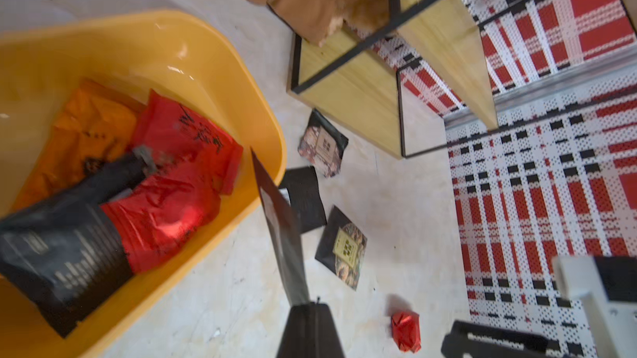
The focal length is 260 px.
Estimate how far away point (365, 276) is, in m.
0.40
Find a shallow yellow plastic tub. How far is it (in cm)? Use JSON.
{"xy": [3, 83], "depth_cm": 16.2}
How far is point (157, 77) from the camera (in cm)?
24.9
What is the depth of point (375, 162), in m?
0.48
